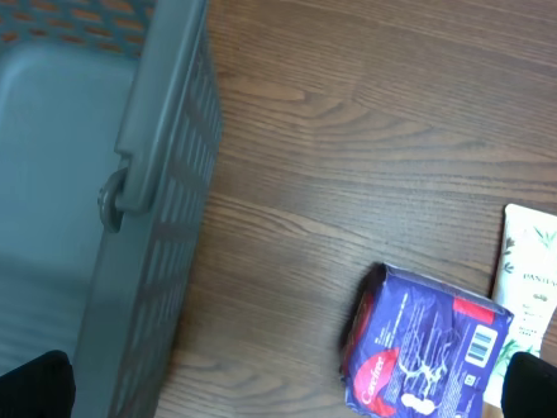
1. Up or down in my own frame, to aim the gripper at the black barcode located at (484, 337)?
Down.
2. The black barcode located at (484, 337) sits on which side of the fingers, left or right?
Right.
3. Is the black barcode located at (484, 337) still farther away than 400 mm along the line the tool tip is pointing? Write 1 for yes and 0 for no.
0
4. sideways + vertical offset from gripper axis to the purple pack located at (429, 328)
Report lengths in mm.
Right by 126 mm / down by 157 mm.
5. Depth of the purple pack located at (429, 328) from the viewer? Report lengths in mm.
349 mm.
